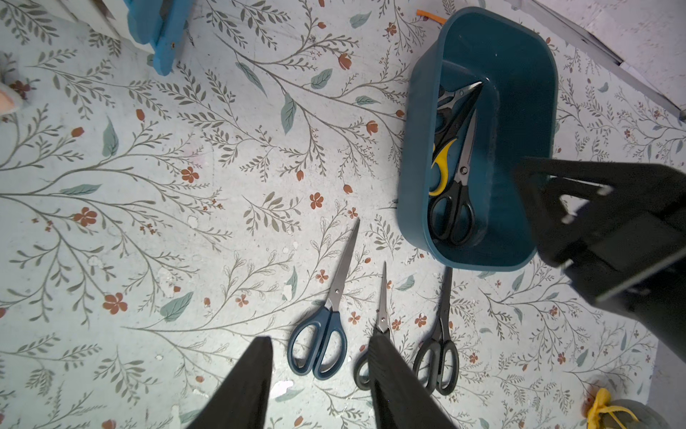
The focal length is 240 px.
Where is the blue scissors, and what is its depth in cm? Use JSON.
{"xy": [325, 319], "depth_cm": 25.0}
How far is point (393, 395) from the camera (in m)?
0.065
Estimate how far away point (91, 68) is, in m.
0.200
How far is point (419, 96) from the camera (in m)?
0.250
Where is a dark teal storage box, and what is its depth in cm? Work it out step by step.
Location: (484, 48)
Edges: (405, 131), (551, 147)
Size in pixels = sqrt((551 - 405)^2 + (147 - 131)^2) = 147 px
Real size ≈ 16.7 cm
Depth = focal length * real size / size in pixels = 240 * 16.7 / 147 = 27.3 cm
